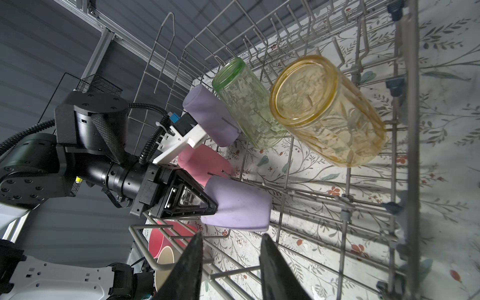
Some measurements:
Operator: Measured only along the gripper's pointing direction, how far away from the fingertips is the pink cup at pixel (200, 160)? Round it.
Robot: Around 0.22 m.
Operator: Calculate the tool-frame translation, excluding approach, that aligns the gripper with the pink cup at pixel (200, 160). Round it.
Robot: 0.06 m to the left, then 0.08 m down.
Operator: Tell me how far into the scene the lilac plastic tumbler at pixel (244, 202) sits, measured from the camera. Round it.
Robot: Around 0.26 m.
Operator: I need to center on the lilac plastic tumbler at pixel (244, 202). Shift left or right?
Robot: Right.
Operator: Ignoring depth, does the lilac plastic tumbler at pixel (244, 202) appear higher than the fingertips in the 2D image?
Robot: Yes.
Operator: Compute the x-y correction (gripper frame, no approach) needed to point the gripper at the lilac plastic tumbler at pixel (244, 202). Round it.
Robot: 0.02 m to the right, then 0.10 m down.
